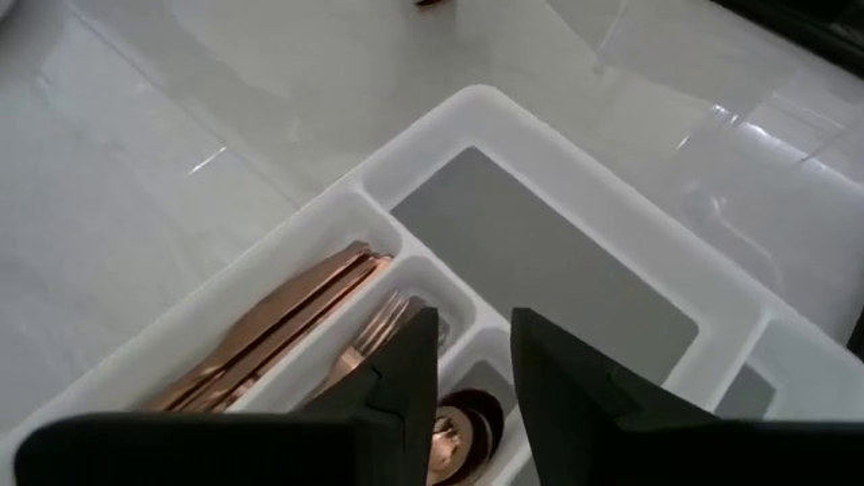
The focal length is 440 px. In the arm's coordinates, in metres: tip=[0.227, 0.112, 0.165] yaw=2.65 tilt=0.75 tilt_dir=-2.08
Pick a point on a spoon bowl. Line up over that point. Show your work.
Spoon bowl: at (465, 419)
Going straight down, the gripper lands at: (445, 381)
Error right in the picture ≈ 0.010 m
Error up in the picture ≈ -0.022 m
Picture right, in the arm's axes = (cos(yaw), sin(yaw)) = (cos(2.65), sin(2.65)) = (-0.882, 0.472)
Picture up, in the arm's axes = (-sin(yaw), cos(yaw)) = (-0.472, -0.882)
Move = error right · picture right + error up · picture up = 0.010 · (-0.882, 0.472) + (-0.022) · (-0.472, -0.882) = (0.002, 0.024) m
Target = tip + move = (0.227, 0.112) + (0.002, 0.024) = (0.229, 0.136) m
Distance to move = √(0.002² + 0.024²) = 0.024 m
Lined up before the move (within 0.02 m)? 0.024 ≥ 0.02, so no
